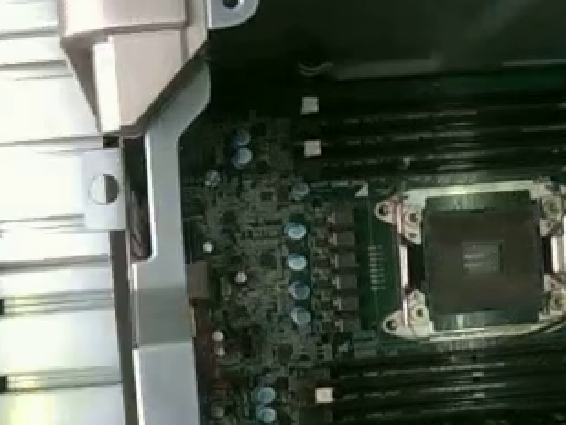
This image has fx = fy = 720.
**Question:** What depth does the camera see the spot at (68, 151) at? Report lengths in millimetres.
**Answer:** 362 millimetres

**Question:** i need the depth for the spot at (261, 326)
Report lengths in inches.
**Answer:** 13.8 inches

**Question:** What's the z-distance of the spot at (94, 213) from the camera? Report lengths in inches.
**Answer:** 8.4 inches

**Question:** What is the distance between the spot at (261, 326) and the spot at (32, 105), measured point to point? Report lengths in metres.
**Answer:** 0.161 metres

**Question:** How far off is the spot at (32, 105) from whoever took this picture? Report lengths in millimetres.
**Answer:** 362 millimetres

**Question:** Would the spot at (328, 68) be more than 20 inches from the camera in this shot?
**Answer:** no

